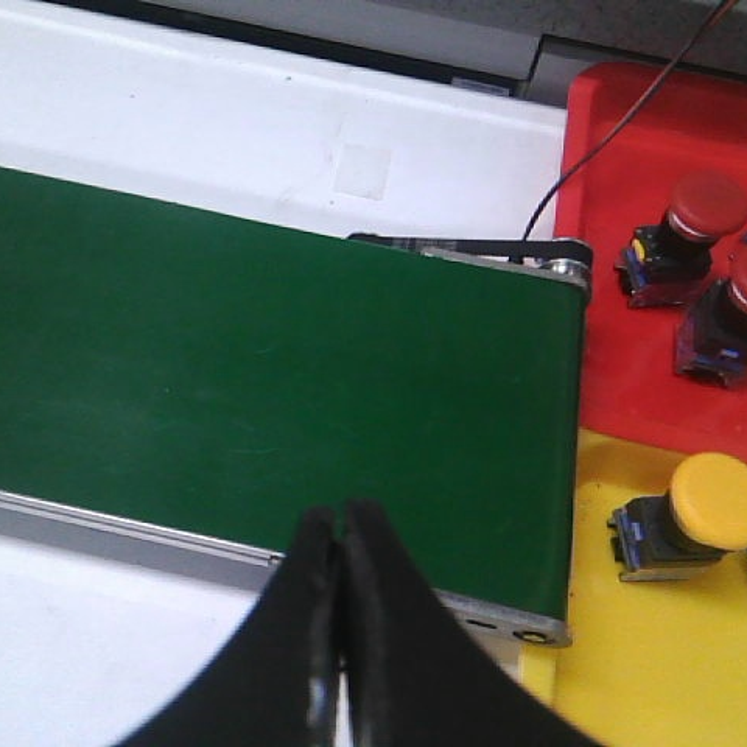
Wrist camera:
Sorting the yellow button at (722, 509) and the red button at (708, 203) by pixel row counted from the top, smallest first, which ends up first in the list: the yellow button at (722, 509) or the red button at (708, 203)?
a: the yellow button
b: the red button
b: the red button

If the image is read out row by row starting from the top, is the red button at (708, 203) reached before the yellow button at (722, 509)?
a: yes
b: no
a: yes

